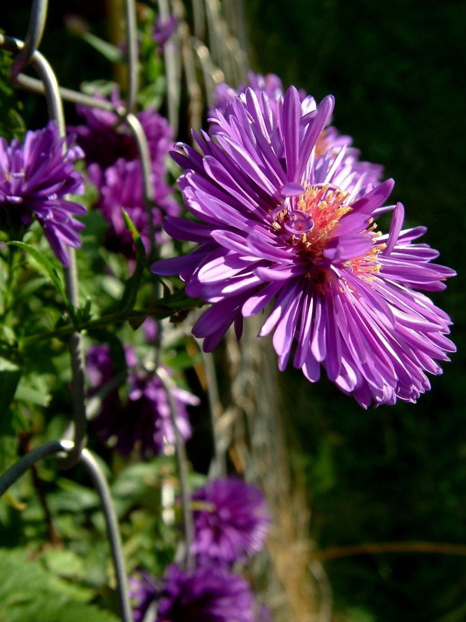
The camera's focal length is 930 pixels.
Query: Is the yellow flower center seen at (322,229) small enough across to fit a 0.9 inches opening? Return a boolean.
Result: True
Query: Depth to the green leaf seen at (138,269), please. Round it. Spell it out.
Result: Four inches
